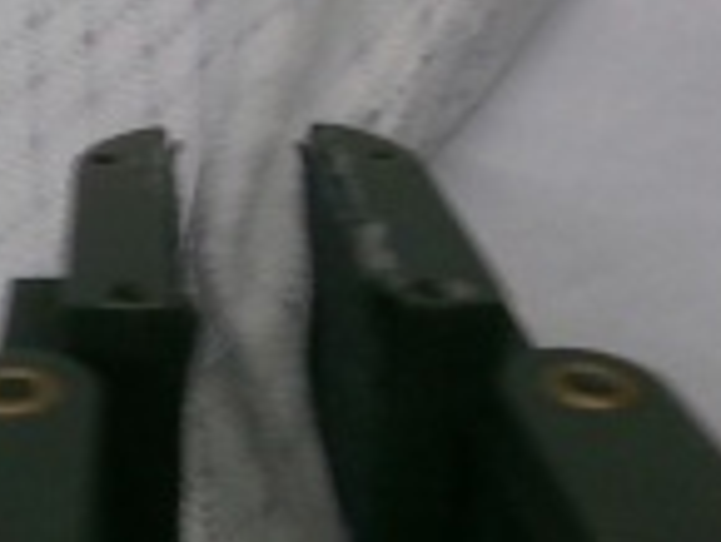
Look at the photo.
Operator: How much distance separates the camera from pixel <101, 400>?
Robot: Around 0.073 metres.
Operator: Which sits in front relative to the camera, pixel <340, 166> or pixel <534, 440>?
Robot: Should be pixel <534, 440>.
Operator: What's the camera's distance to pixel <559, 280>?
Robot: Pixel <559, 280> sits about 0.154 metres away.
Operator: Less than 0.09 metres between the lens and pixel <141, 17>?
Robot: no
Operator: Pixel <539, 425> — depth?
Robot: 0.074 metres.
